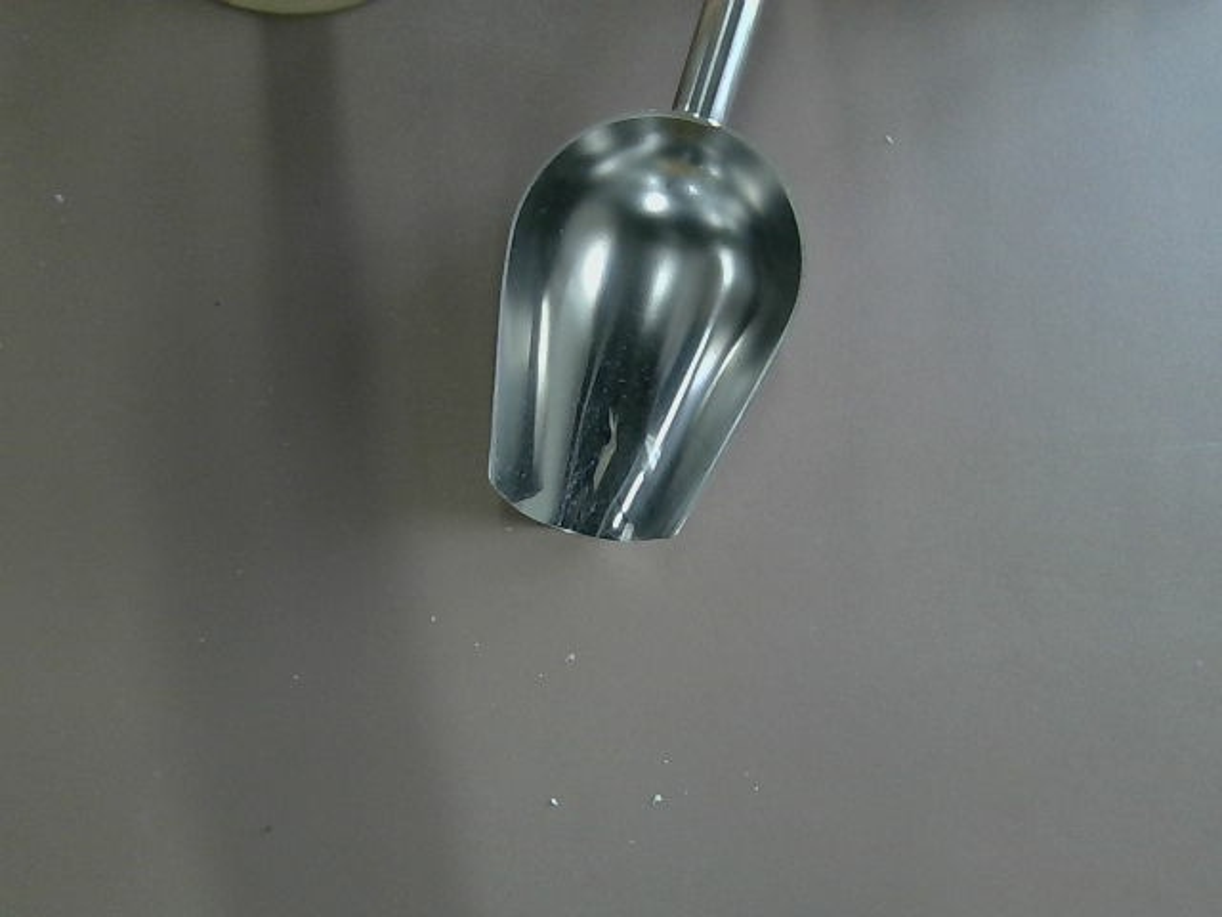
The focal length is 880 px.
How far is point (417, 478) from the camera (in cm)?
32.4
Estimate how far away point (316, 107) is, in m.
0.315
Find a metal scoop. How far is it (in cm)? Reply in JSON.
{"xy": [655, 258], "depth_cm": 29.7}
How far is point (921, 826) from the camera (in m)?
0.343
